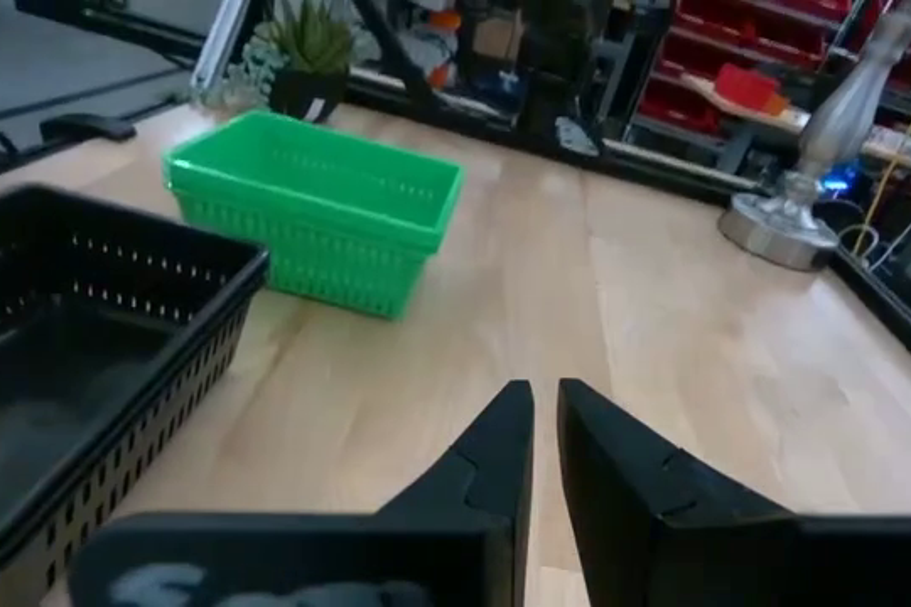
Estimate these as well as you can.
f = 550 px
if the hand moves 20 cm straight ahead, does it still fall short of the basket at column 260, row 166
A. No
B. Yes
B
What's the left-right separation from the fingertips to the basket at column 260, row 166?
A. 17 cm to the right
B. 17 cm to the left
B
